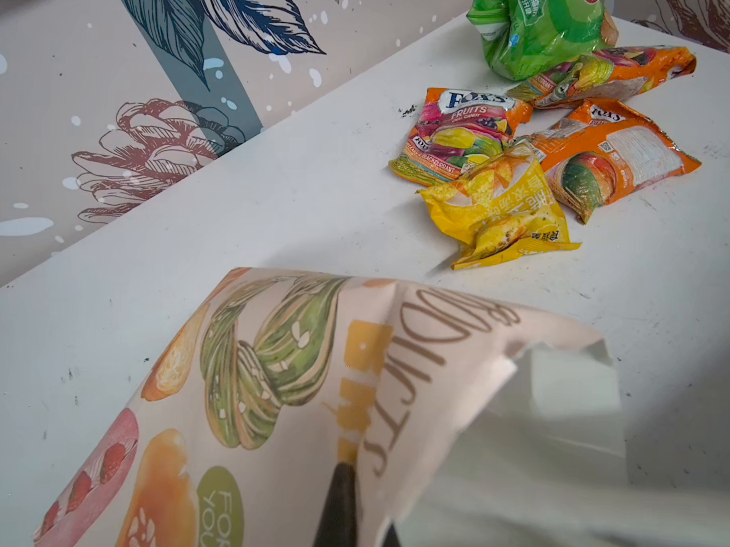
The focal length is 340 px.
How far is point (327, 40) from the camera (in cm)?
53.4
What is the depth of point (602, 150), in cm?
33.5
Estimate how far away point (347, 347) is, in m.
0.118
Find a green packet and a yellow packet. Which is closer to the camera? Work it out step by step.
Green packet: pixel (536, 29), depth ≈ 41.2 cm
Yellow packet: pixel (496, 209), depth ≈ 33.4 cm
Depths: 33.4 < 41.2
Answer: yellow packet
